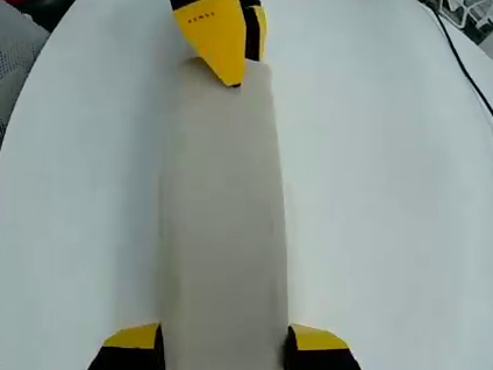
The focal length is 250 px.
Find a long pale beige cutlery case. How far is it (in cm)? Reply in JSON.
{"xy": [224, 214], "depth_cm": 10.7}
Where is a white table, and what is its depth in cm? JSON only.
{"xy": [383, 180], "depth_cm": 14.2}
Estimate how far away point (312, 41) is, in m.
0.16
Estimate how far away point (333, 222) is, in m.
0.14
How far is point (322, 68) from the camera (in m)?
0.16
